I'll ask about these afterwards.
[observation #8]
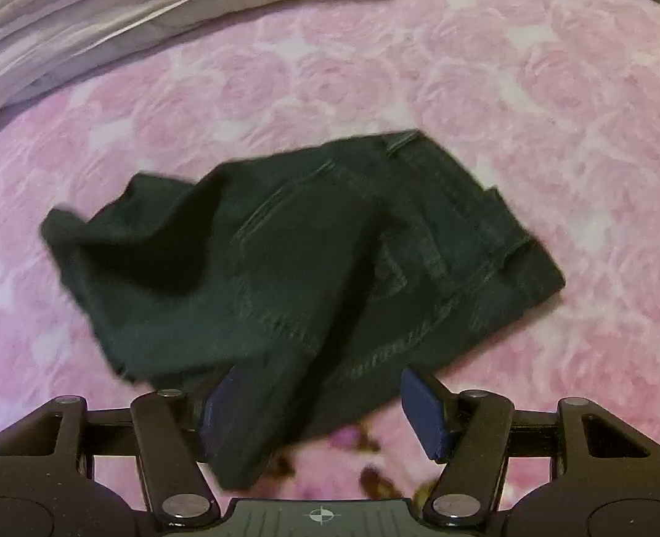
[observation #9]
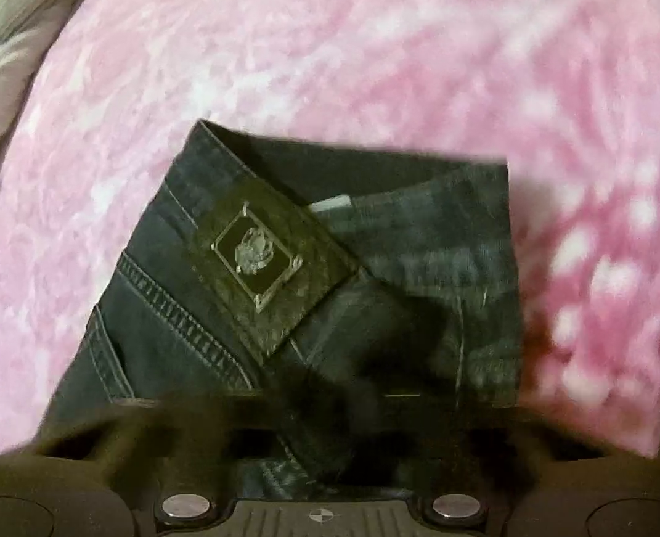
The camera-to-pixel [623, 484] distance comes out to 2 in.
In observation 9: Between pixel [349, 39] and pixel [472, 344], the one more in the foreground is pixel [472, 344].
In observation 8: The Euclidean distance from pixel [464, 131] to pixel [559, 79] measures 7 in.
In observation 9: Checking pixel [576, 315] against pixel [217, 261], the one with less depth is pixel [576, 315].
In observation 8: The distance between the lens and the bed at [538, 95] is 20 in.
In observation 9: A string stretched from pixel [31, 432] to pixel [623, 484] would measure 18 in.
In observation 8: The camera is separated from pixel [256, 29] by 25 in.
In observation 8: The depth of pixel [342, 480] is 15 in.
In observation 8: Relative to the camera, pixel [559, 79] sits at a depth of 20 in.
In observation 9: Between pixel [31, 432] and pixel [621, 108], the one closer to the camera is pixel [621, 108].
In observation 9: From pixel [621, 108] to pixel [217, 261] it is 8 in.
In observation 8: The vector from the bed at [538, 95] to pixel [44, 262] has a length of 26 in.
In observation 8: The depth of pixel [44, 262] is 20 in.
